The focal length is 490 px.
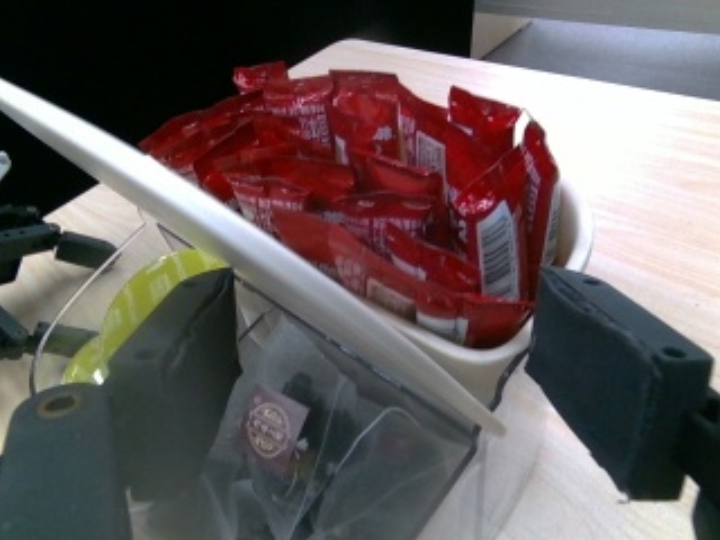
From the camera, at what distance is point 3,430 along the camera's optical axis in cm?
29.1

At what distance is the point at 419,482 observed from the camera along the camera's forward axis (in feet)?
0.420

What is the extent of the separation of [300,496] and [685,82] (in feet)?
6.135

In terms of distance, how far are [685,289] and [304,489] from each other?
0.808ft

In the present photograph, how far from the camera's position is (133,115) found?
31.97 inches

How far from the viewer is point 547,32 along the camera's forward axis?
6.501 ft

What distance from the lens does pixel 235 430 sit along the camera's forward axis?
0.153 metres

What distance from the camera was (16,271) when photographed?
1.127 feet

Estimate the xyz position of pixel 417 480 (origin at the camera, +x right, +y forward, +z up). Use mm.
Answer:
(15, 128, -55)

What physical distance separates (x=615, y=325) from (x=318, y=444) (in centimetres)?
9.1

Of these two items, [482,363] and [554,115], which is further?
[554,115]

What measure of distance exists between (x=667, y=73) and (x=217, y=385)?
194.6cm

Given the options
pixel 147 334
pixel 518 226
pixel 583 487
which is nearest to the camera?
pixel 147 334

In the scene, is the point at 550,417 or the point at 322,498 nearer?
the point at 322,498

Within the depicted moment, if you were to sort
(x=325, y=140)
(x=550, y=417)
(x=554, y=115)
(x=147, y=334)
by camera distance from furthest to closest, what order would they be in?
(x=554, y=115), (x=550, y=417), (x=325, y=140), (x=147, y=334)

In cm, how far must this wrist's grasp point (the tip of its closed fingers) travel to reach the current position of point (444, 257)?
1.8

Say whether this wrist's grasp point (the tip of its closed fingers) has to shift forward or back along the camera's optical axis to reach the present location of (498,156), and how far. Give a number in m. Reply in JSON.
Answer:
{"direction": "forward", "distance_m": 0.030}

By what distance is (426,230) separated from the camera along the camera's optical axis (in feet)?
0.433

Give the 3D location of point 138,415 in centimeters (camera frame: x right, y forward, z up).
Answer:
(-3.1, 6.7, -2.0)

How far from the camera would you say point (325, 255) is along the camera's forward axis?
0.135 meters

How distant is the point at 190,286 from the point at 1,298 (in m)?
0.399

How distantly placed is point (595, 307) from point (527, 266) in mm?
60

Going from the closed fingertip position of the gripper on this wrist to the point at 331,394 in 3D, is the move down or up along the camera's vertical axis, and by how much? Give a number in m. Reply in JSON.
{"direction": "down", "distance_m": 0.031}

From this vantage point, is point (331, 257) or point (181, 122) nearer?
point (331, 257)

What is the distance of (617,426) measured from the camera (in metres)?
0.075

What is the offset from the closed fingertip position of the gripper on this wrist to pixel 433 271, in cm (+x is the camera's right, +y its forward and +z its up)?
(1.3, 0.7, 0.6)

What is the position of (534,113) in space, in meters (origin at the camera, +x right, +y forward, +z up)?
(0.151, 0.428, 0.136)
